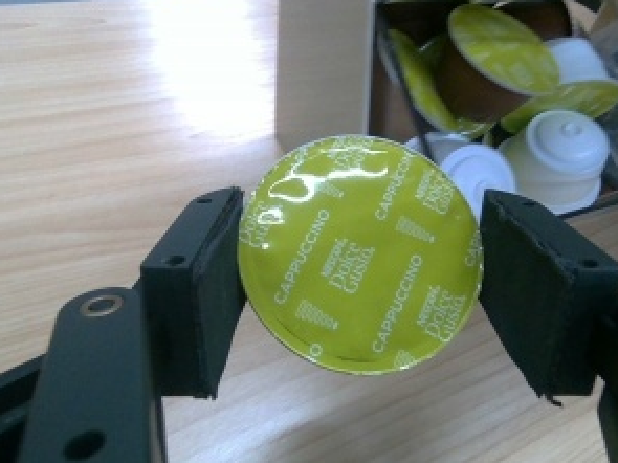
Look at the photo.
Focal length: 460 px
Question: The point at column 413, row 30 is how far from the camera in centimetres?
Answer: 20.7 cm

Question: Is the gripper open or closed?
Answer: Closed around a capsule

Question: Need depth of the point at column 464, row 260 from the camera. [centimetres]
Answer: 8.8 cm

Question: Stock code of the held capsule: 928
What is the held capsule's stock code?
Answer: The held capsule's stock code is 928.

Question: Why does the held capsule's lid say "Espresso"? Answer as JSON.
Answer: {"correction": "The lid says Cappuccino, not Espresso."}

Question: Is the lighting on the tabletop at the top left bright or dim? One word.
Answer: Bright

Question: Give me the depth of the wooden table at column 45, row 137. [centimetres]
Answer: 28.1 cm

